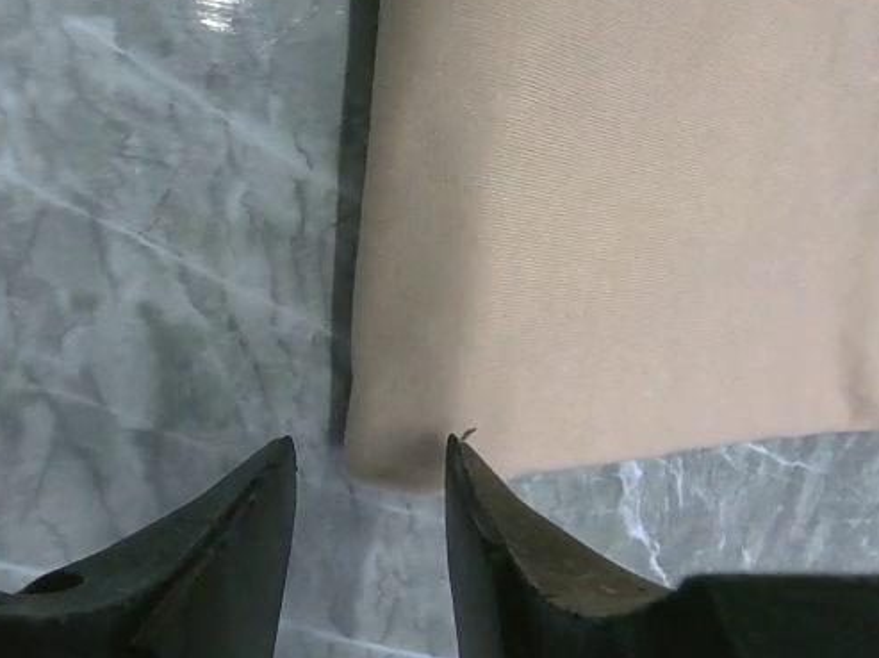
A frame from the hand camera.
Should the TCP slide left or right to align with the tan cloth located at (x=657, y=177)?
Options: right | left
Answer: right
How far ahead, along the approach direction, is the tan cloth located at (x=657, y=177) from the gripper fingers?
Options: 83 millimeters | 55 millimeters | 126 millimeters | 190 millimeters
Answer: 55 millimeters
